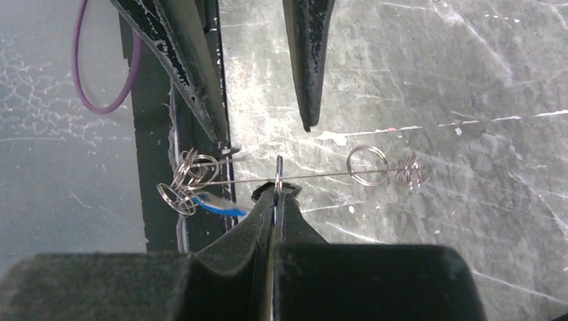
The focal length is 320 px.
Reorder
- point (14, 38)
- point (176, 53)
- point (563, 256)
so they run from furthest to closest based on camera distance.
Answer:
point (14, 38) > point (563, 256) > point (176, 53)

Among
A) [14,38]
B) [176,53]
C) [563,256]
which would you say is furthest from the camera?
[14,38]

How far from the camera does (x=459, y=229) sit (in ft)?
1.112

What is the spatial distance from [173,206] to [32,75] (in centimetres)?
26.4

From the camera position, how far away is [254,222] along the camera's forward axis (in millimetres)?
104

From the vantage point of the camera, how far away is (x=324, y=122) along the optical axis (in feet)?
1.192

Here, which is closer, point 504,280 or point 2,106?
point 504,280

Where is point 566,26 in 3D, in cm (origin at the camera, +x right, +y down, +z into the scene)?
(28.9, -13.7, 31.8)

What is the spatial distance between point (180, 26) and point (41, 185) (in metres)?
0.458

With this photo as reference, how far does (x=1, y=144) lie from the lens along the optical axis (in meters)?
0.438

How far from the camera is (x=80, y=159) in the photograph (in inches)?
16.37

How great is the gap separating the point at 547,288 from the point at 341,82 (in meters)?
0.308

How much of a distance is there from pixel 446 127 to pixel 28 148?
0.524 meters

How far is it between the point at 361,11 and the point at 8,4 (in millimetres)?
462

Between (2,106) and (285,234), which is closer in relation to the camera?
(285,234)

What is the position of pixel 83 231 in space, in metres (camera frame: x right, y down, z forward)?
(-0.259, 0.092, 0.417)

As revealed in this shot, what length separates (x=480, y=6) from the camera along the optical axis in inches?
13.08

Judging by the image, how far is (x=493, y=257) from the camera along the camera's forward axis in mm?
333

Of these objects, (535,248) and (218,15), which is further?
(218,15)

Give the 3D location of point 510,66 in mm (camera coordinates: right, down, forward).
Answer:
(237, -98, 328)

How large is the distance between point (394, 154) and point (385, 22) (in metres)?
0.146

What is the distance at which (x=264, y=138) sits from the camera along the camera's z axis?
376 millimetres

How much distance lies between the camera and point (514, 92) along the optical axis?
0.327m
